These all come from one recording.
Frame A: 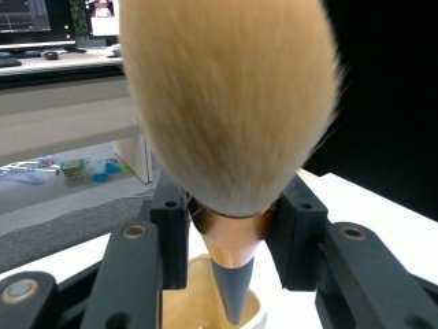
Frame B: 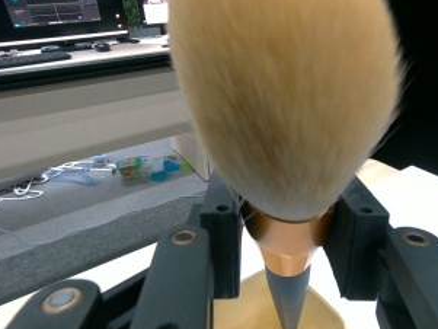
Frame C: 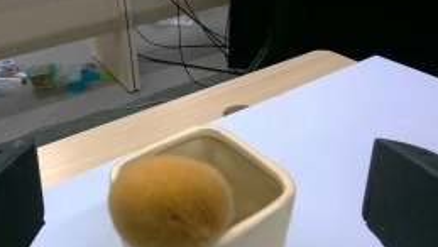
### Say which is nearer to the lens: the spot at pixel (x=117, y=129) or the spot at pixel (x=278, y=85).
the spot at pixel (x=117, y=129)

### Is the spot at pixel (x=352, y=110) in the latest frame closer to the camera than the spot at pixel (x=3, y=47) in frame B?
yes

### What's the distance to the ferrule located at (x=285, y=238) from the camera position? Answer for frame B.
8.0 cm

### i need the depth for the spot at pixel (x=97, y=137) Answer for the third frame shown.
42.6 cm

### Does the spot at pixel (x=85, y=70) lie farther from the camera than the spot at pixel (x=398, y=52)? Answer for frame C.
yes

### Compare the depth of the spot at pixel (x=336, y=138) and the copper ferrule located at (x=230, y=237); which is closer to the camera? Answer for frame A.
the copper ferrule located at (x=230, y=237)

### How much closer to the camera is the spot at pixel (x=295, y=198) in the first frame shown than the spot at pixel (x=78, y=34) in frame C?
138.2 cm

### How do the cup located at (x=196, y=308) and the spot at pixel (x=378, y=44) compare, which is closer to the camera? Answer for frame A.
the cup located at (x=196, y=308)

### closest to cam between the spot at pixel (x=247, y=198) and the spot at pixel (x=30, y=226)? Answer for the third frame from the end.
the spot at pixel (x=247, y=198)

